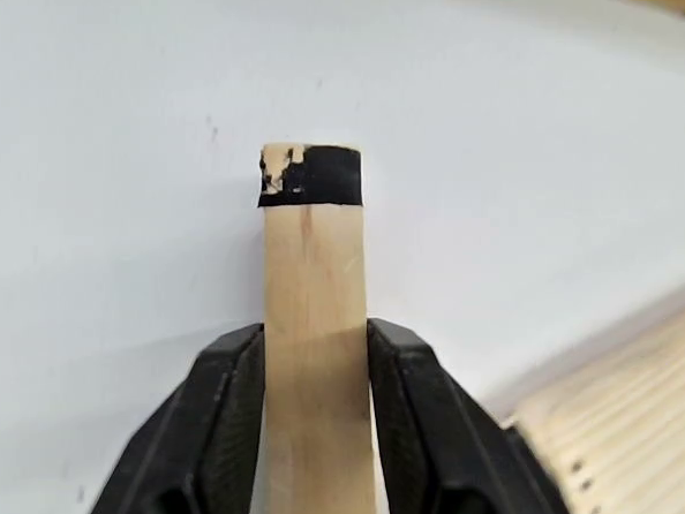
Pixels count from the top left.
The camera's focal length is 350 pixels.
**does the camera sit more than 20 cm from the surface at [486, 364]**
No

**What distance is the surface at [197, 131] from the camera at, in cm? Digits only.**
12

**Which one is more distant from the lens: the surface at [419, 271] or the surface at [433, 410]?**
surface at [419, 271]

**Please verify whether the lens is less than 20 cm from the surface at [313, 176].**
Yes

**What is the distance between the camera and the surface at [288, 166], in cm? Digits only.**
10

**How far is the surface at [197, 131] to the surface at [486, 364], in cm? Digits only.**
12

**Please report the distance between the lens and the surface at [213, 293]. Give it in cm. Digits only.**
11

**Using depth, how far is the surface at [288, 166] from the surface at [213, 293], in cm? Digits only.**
5

